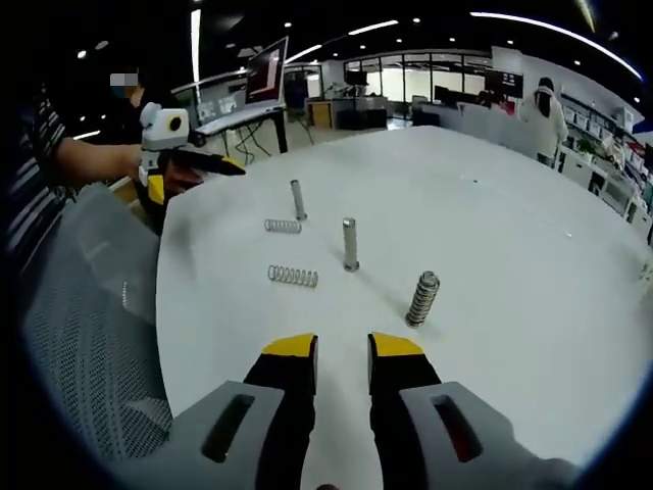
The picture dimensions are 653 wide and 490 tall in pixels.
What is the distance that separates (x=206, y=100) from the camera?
3.817 m

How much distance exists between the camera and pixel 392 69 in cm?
423.1

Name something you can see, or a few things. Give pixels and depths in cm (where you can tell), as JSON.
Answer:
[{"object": "mesh chair", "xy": [82, 295]}, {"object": "bare pins", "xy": [350, 245], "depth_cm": 20.3}, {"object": "sprung pin", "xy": [422, 297], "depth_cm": 14.3}]

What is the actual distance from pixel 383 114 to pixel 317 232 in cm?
545.1

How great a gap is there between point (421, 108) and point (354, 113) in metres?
1.563

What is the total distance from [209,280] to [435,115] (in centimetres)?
493.0

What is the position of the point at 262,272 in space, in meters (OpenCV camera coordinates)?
(-0.081, 0.034, 0.231)

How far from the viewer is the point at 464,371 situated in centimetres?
12.5

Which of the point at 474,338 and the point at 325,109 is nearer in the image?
the point at 474,338

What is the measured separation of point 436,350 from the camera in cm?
14.4

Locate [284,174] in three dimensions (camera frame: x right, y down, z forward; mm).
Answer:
(-117, -155, 474)

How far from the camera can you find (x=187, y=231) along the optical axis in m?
0.316

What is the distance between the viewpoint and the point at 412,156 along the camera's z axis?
1.723ft

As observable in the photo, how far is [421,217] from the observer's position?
29.3cm

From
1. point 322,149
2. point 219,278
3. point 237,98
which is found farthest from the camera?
point 237,98

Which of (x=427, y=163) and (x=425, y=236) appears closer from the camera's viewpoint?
(x=425, y=236)

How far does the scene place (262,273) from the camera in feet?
0.750

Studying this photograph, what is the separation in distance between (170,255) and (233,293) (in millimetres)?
161
